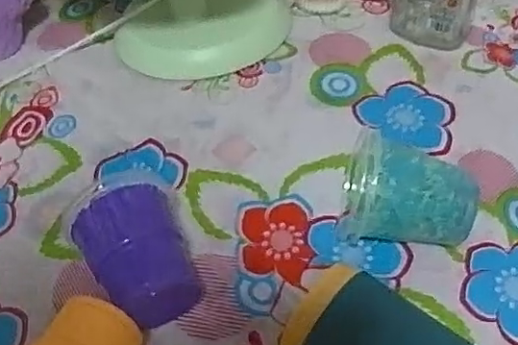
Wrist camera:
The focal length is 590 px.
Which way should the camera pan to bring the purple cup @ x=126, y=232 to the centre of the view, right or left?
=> left
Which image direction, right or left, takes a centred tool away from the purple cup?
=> right
